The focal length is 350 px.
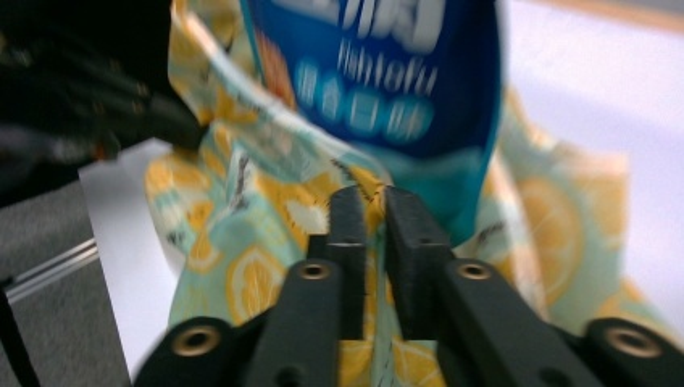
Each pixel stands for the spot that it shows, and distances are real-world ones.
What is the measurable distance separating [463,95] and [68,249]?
1354 millimetres

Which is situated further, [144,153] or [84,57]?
[144,153]

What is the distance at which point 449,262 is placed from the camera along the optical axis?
7.1cm

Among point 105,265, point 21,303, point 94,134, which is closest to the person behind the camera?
point 94,134

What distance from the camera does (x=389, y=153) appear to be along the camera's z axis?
0.394 feet

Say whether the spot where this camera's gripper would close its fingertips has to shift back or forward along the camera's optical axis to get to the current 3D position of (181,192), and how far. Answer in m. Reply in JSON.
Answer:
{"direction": "forward", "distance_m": 0.095}

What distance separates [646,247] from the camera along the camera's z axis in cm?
18.6

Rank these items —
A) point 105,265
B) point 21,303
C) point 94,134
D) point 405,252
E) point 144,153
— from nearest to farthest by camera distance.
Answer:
point 405,252
point 94,134
point 105,265
point 144,153
point 21,303

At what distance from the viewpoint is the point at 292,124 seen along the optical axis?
13.7cm

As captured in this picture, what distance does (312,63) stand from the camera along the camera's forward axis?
12.9 centimetres

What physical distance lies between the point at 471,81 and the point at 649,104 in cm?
25.2

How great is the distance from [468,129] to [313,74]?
2.35 inches

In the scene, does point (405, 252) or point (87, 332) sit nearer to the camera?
point (405, 252)

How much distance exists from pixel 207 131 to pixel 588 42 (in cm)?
35.7

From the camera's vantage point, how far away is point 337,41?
118mm

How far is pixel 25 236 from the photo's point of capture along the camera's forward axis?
3.788ft

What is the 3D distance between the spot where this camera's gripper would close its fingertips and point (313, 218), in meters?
0.035

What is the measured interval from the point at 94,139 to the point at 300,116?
0.132m

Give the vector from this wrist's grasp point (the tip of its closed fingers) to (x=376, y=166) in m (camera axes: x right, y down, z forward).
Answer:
(0.004, -0.016, 0.012)

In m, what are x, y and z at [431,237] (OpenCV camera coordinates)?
(0.020, 0.010, 0.077)

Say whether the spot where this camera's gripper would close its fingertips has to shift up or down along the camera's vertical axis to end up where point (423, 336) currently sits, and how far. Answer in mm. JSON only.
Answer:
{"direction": "down", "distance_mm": 24}

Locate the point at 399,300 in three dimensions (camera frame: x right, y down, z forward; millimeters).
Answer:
(13, 24, 79)

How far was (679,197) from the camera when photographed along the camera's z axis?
20.5 centimetres

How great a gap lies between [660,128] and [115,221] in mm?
385

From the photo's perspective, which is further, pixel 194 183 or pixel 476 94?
pixel 194 183

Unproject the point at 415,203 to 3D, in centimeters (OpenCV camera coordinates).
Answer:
(2.0, 0.3, 9.5)

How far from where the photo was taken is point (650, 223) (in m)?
0.195
